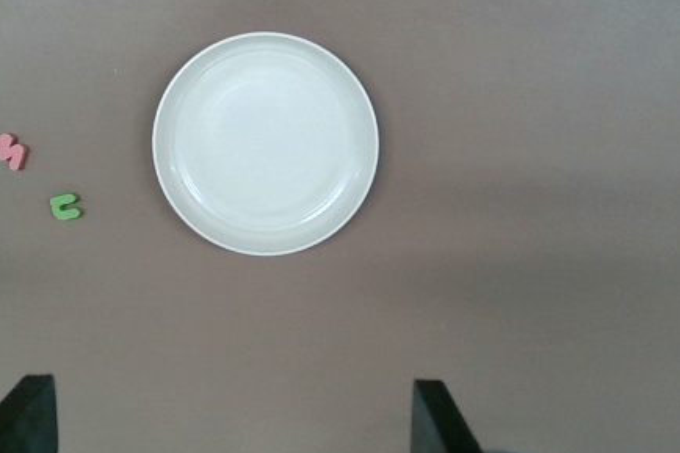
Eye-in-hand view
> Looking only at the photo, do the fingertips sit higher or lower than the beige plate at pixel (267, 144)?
Lower.
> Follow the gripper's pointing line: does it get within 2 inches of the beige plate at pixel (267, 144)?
Yes
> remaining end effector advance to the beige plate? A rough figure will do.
16 inches forward.
